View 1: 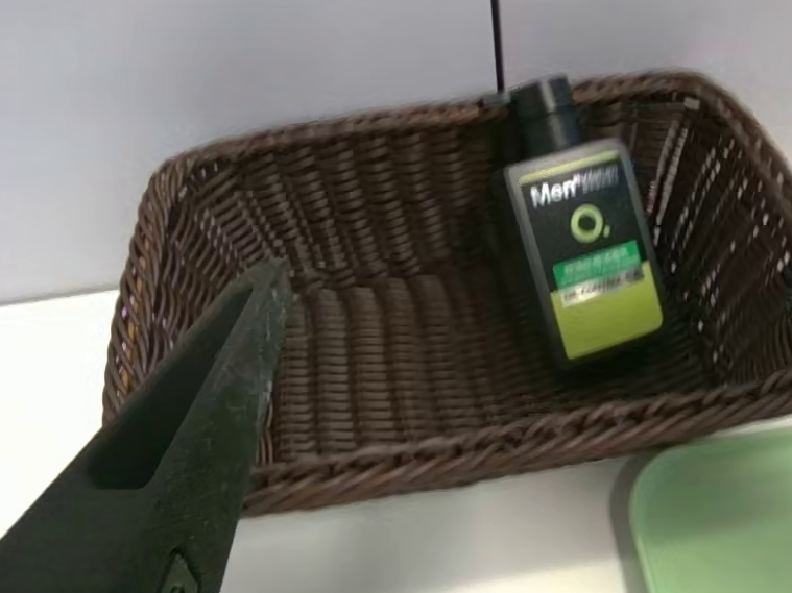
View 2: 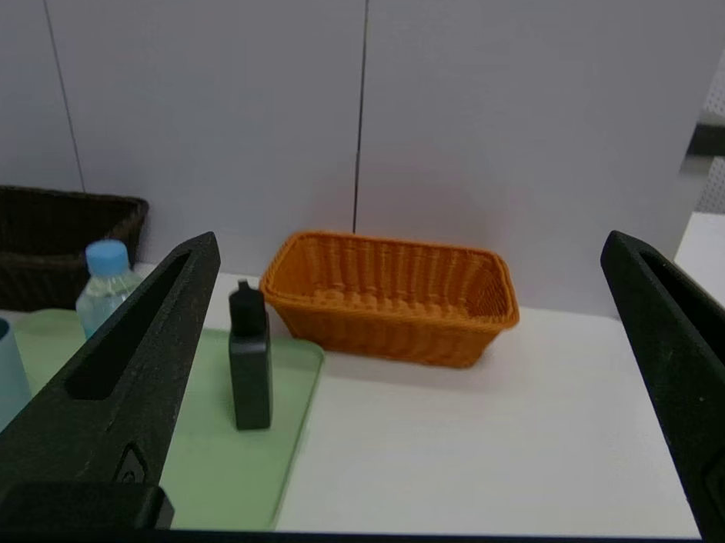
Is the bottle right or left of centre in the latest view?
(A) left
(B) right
A
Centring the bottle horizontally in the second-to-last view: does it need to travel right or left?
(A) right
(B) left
B
